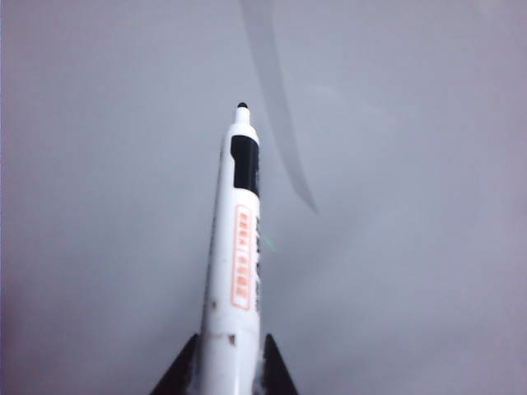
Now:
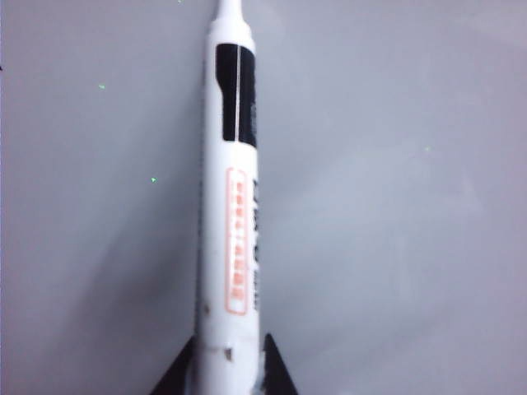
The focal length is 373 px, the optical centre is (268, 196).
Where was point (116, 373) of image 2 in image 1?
out of view
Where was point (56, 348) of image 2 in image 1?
out of view
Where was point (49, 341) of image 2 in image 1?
out of view
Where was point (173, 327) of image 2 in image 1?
out of view
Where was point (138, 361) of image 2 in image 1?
out of view
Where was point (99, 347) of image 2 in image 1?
out of view
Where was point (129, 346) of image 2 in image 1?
out of view
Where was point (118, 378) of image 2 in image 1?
out of view
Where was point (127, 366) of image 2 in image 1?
out of view
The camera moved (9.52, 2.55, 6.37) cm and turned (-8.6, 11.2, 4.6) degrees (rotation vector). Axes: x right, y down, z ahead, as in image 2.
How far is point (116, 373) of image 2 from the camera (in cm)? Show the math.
In image 1: out of view, so can't triangulate
Estimated depth: about 20.7 cm
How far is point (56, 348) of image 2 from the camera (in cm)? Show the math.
In image 1: out of view, so can't triangulate
Estimated depth: about 20.6 cm
